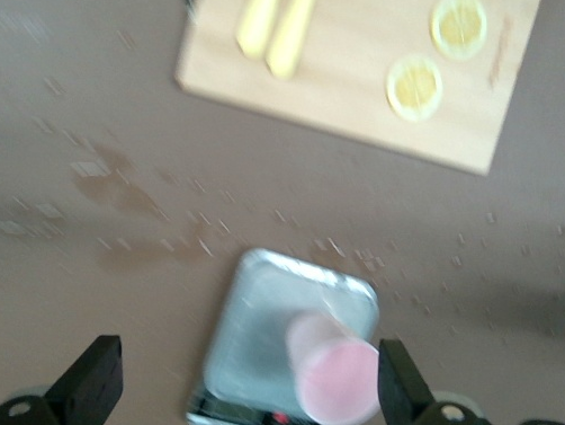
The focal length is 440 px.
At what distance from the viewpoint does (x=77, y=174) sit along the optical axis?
0.407 metres

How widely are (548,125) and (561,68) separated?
6.3cm

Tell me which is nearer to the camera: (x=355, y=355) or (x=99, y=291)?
(x=355, y=355)

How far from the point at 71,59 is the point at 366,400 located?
38.9 centimetres

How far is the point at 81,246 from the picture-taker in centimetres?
42.1

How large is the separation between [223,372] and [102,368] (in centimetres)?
31.3

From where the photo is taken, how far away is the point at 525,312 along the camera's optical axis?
52.4 centimetres

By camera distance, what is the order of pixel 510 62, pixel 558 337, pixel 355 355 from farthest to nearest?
pixel 558 337 > pixel 510 62 > pixel 355 355

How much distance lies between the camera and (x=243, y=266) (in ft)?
1.409

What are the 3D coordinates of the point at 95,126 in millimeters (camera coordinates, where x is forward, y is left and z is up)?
(401, 175, 80)

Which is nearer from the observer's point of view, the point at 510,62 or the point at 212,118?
the point at 212,118

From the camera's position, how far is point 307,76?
0.411 meters

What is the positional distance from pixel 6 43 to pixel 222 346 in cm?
33.9

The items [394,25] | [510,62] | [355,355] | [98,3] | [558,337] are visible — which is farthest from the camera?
[558,337]

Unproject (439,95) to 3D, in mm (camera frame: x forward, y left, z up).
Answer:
(438, -159, 119)

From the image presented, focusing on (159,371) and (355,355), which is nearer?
(355,355)

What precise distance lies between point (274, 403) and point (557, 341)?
14.21 inches

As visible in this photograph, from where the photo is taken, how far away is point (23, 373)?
435 millimetres

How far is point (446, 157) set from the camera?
45.8 cm

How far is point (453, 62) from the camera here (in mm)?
434

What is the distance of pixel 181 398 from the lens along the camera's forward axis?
46.9 centimetres

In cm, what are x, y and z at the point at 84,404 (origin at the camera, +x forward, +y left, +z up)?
(12.4, 5.6, -5.4)

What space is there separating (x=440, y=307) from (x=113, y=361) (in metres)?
0.432
